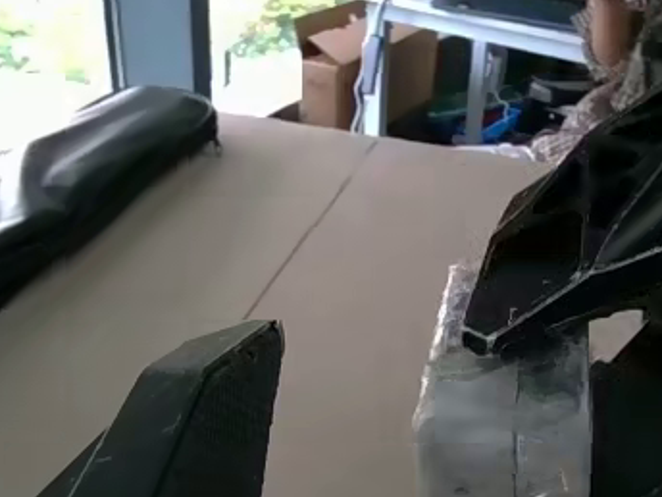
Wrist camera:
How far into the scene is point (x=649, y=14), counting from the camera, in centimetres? 98.2 centimetres
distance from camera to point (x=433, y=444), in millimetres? 99 millimetres
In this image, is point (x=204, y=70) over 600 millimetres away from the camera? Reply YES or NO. YES
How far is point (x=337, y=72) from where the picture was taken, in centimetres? 150.2 centimetres
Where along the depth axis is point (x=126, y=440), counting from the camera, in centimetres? 7.1 centimetres
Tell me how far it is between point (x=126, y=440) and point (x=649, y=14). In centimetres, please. 106.6 centimetres
